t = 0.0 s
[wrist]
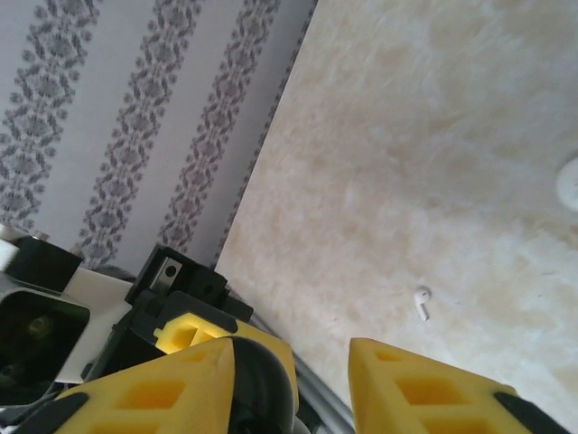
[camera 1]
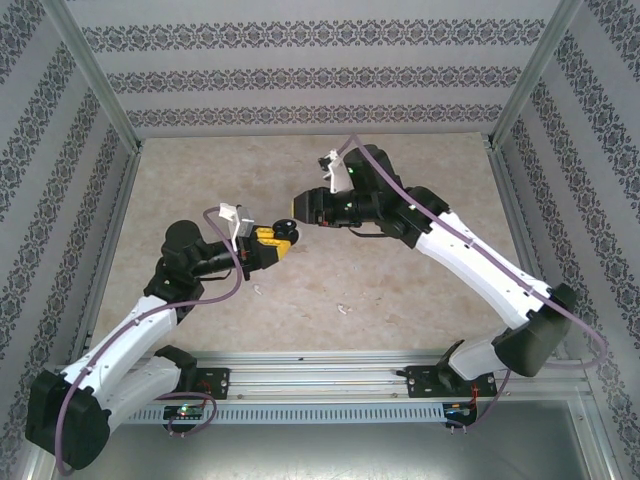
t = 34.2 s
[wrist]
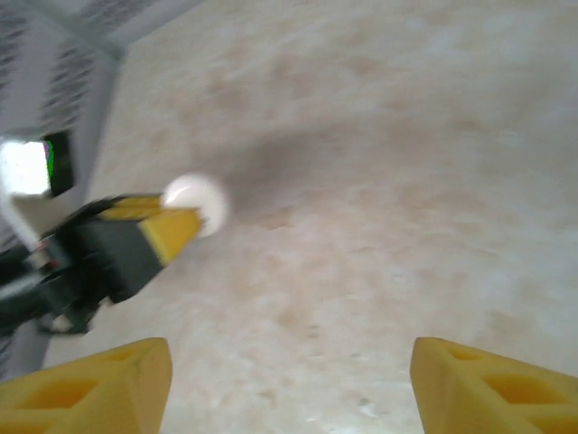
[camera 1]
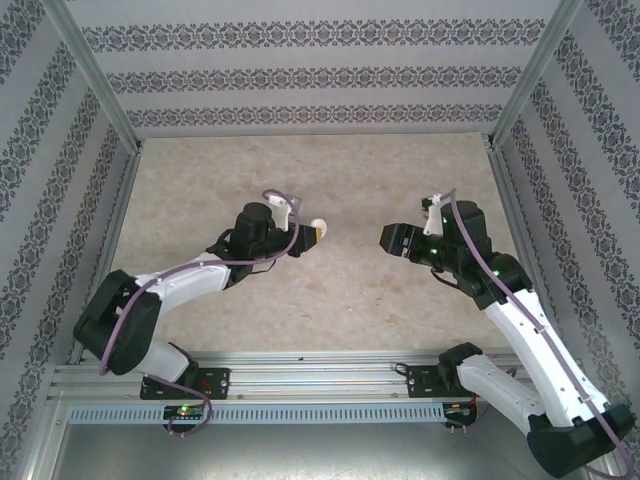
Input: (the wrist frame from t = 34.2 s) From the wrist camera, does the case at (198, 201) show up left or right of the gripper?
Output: Left.
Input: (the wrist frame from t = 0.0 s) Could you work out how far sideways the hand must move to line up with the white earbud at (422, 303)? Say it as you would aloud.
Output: Six inches right.
